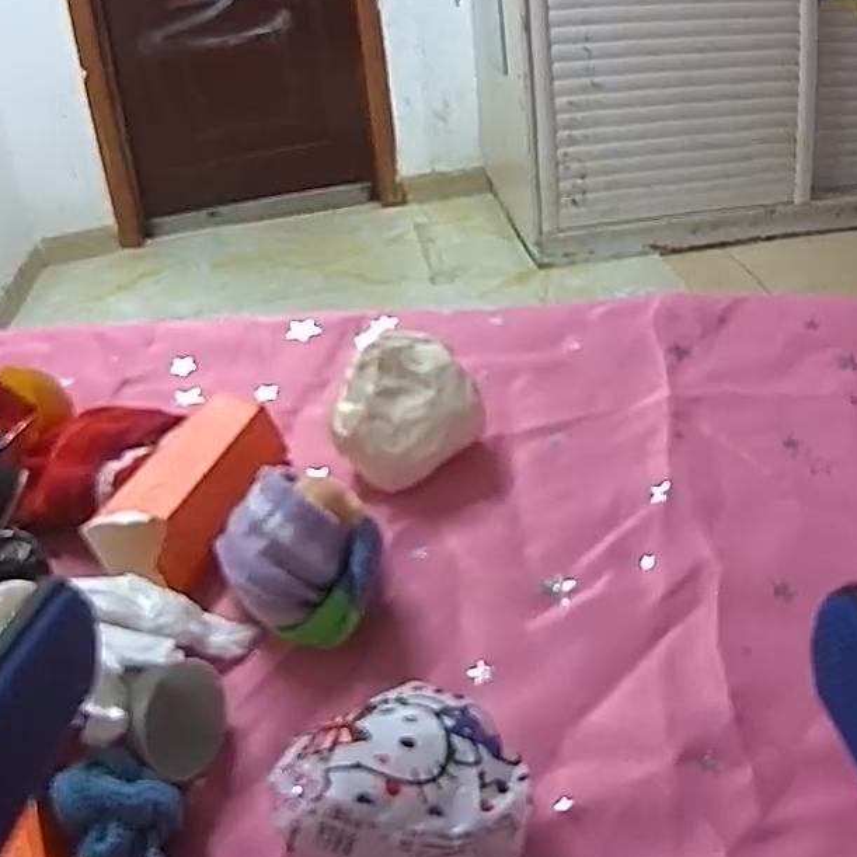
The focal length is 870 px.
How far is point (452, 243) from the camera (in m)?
2.363
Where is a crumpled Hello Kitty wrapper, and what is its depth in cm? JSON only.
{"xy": [403, 801], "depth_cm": 16.4}
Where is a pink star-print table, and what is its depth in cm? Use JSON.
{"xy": [718, 623], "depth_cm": 24.0}
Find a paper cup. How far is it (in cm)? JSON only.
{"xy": [187, 710], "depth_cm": 20.7}
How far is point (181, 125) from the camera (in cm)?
247.6
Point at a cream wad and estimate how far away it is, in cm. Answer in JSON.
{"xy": [403, 406], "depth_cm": 30.3}
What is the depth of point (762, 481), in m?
0.294
